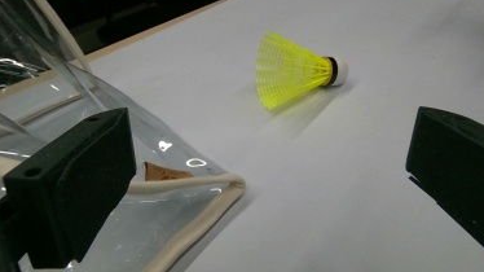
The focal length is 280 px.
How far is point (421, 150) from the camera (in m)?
0.084
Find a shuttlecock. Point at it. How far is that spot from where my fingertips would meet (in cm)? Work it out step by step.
Where the fingertips would meet: pixel (276, 121), depth ~ 11.2 cm
Shuttlecock: pixel (299, 70), depth ~ 24.1 cm
Forward = object depth - fingertip depth = 24.1 - 11.2 = 12.9 cm
Right of the fingertips ~ 3.1 cm
Down from the fingertips ~ -4.1 cm
Straight-line distance = sqrt(forward**2 + right**2 + down**2) = sqrt(12.9**2 + 3.1**2 + (-4.1)**2) = 13.9 cm
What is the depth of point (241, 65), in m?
0.327
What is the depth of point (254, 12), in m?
0.478
